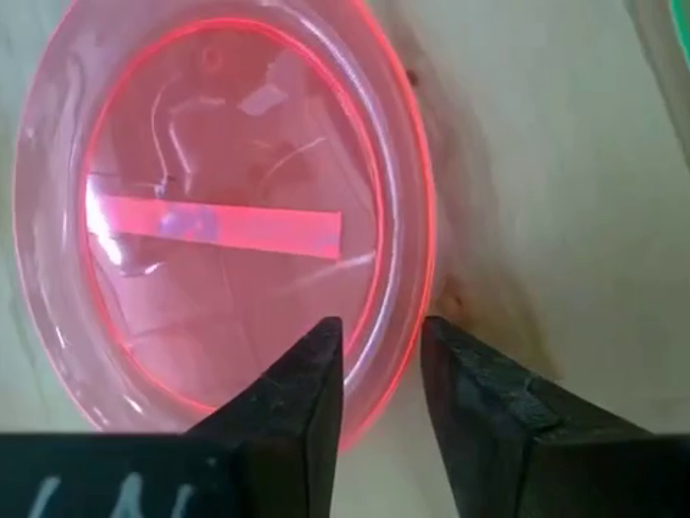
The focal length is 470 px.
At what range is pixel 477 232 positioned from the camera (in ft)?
0.352

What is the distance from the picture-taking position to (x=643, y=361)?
0.095m

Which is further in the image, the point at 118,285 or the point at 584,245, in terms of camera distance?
the point at 118,285

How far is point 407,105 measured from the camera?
0.111 meters

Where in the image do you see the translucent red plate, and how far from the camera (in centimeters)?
(223, 317), 14.1 centimeters

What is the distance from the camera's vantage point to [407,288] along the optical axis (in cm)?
11.4

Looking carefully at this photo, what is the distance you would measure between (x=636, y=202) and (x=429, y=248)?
44mm

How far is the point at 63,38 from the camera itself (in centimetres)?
16.2

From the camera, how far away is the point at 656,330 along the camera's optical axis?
0.307ft

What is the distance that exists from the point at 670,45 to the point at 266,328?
114 mm

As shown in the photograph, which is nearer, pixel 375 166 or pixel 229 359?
pixel 375 166

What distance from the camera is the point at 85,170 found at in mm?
164

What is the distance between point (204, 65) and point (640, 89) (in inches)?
4.35

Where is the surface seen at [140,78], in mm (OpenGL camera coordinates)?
(-65, 57, -147)

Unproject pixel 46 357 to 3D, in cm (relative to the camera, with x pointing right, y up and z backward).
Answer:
(-11.9, -3.9, -18.3)

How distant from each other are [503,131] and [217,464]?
9.3cm

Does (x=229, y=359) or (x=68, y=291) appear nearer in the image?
(x=229, y=359)

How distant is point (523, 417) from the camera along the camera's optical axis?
0.203 ft
